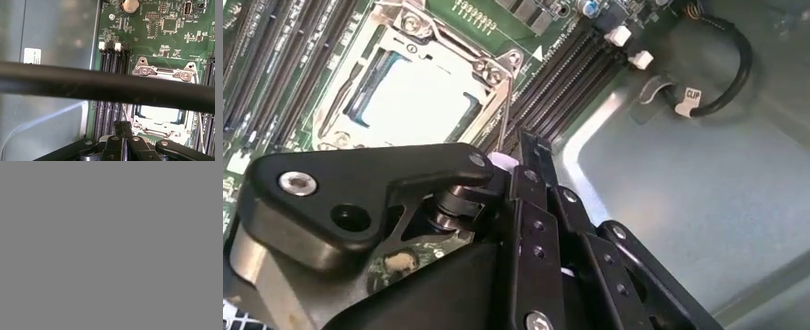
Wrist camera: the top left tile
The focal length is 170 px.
Query: In this picture, how far from the camera is the green circuit board at 172,11?
A. 4.6 inches B. 7.5 inches C. 12.3 inches
Result: B
Query: 3.4 inches: is the surface at 183,59 farther than that from the camera?
A. Yes B. No
Result: A
Query: I want to know how far the surface at 36,14 is from the camera.
A. 2.8 inches B. 4.5 inches C. 1.7 inches D. 1.0 inches
Result: B
